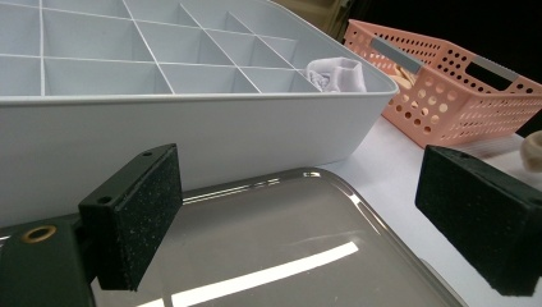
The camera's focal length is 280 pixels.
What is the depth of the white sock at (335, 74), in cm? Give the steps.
Actual size ≈ 5.4 cm
Opposite edges: (304, 74), (362, 74)
Apparent size = 362 - 304 = 58 px
Depth = focal length * actual size / apparent size = 280 * 5.4 / 58 = 26.1 cm
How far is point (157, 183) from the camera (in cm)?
7.9
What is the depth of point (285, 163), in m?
0.212
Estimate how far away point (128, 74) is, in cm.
18.3
